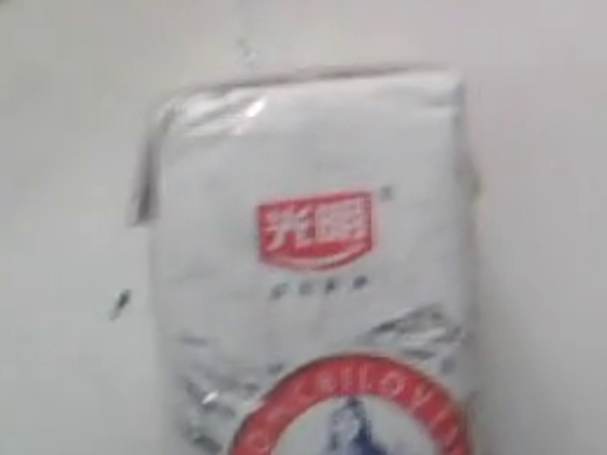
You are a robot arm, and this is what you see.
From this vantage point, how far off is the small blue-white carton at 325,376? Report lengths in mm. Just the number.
158
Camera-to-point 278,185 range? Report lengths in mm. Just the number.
154
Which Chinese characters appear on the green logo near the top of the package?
光明, but the logo is red.
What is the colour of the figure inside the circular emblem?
Blue
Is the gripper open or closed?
The gripper is not visible in the photo, so its state cannot be determined.
